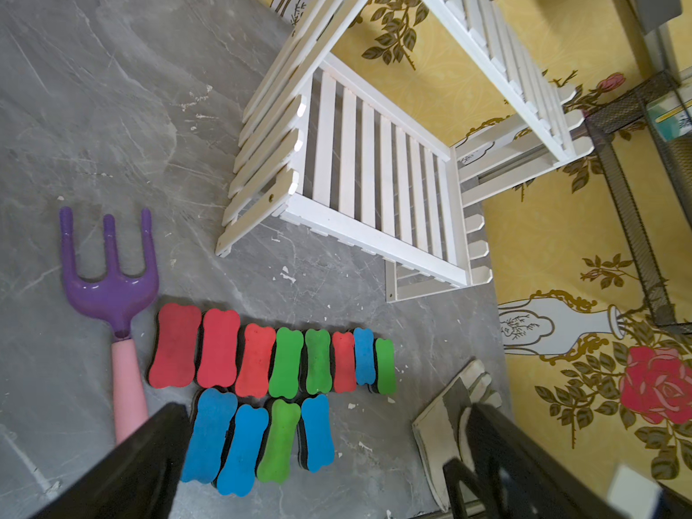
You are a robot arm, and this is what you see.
1. How much distance separates the camera from pixel x=560, y=472? I need it in inches.
It's about 2.7 in away.
2. What's the z-distance of pixel x=278, y=429 from the camera? I need it in inches.
12.5 in, roughly.
3. Tell me how far into the scene pixel x=386, y=246 sits, measured from the camera. I need it in inches.
It's about 12.4 in away.
4. If I'm looking through this camera, how far away is pixel x=601, y=220? I need it in inches.
28.7 in or so.
